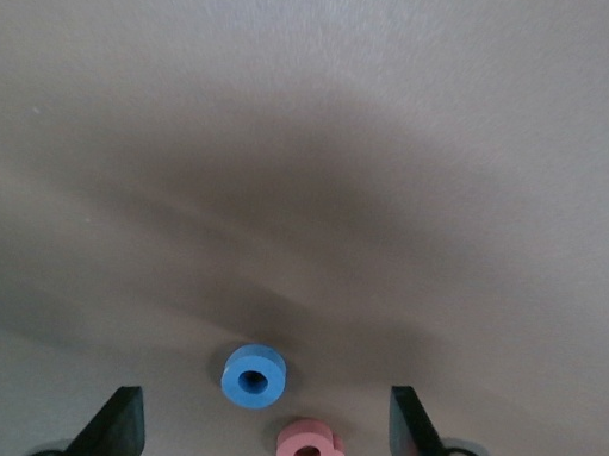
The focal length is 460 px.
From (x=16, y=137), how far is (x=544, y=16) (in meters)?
0.174

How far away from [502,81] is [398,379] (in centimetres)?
11.8

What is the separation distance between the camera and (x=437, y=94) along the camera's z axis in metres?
0.150

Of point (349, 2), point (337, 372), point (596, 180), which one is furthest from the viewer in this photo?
point (337, 372)

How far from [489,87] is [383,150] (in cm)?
3.9

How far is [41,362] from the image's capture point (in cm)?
17.9

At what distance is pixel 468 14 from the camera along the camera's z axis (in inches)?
5.60

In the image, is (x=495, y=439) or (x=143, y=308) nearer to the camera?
(x=143, y=308)

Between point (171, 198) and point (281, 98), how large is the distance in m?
0.051

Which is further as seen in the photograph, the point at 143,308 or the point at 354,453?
the point at 354,453

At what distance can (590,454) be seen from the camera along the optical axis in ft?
0.665

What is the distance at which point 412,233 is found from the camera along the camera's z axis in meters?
0.166

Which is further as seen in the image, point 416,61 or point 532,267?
point 532,267

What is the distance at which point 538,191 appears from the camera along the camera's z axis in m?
0.162

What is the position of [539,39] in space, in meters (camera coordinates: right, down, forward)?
(0.074, -0.059, 0.145)

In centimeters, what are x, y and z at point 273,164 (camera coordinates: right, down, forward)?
(-1.1, -2.1, 15.6)

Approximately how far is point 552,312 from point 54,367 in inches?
7.71

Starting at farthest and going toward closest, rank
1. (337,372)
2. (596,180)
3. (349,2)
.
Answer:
1. (337,372)
2. (596,180)
3. (349,2)

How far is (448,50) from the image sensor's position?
146 mm

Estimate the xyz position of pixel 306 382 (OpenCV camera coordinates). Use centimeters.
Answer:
(0.1, 6.2, 18.6)

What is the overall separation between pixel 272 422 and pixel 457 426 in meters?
0.078

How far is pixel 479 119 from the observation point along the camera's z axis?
0.153 m

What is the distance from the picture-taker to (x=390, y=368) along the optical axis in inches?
7.28
